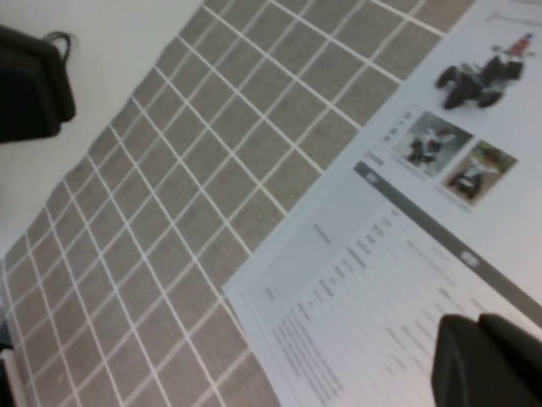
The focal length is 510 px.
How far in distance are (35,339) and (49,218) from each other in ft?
0.442

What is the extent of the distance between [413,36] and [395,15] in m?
0.027

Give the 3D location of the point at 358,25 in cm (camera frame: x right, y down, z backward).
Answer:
(6.7, -14.1, -38.7)

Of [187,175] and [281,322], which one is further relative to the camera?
[187,175]

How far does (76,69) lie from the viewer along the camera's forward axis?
2.158 feet

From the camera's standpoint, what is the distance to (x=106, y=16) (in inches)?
25.84

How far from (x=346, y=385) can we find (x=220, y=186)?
201mm

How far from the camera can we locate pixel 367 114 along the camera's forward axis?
0.354 metres

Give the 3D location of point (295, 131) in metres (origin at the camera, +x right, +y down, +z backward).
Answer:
(0.020, -0.064, -0.391)

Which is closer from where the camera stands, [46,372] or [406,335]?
[406,335]

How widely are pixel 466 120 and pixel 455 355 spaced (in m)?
0.214

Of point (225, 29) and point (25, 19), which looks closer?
point (225, 29)

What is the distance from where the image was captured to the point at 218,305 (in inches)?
14.87

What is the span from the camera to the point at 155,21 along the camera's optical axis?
0.579m

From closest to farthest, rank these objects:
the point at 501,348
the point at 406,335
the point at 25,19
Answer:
the point at 501,348, the point at 406,335, the point at 25,19

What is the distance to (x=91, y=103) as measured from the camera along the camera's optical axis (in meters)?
0.604

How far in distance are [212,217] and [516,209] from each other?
0.767ft

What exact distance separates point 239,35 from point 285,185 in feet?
0.580

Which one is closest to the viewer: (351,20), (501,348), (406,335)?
(501,348)

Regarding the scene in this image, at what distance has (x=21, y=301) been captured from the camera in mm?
543

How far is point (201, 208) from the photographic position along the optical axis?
1.392 ft

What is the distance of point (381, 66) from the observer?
1.184 ft

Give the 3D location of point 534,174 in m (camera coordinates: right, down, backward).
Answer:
(0.125, -0.019, -0.245)
